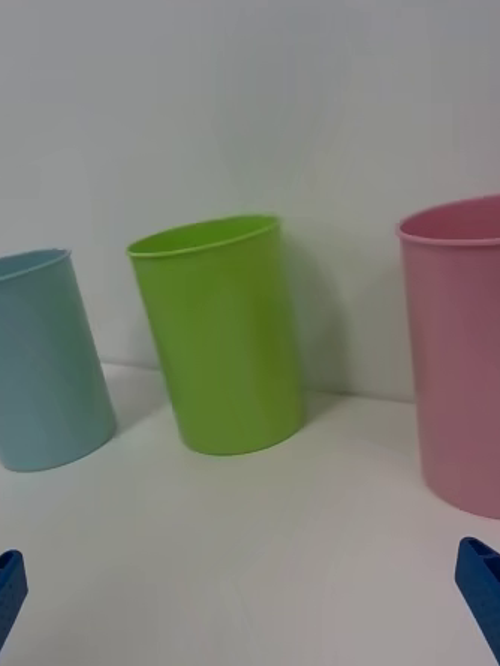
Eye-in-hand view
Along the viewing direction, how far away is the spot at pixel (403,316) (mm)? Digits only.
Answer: 598
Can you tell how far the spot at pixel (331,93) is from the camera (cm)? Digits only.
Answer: 54.2
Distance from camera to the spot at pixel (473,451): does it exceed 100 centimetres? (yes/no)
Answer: no
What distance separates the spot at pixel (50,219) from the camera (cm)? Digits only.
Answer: 84.6
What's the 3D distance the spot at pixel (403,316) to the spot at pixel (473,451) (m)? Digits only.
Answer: 0.203
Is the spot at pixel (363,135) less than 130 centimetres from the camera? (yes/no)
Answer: yes
